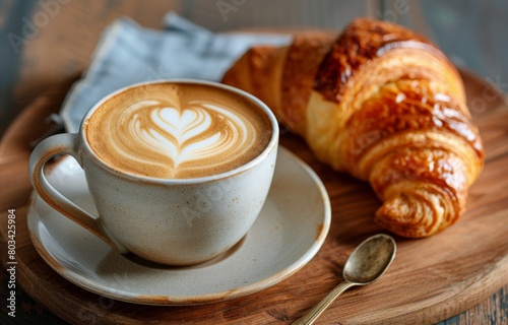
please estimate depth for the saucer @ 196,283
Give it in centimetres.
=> 47.0 centimetres
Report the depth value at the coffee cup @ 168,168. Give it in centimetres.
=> 45.8 centimetres
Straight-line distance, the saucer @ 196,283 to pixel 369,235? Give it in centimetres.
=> 10.6 centimetres
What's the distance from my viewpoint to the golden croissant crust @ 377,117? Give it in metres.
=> 0.563 metres
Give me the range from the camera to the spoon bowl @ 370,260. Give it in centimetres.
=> 50.3 centimetres
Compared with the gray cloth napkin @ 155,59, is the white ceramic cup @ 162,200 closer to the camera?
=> yes
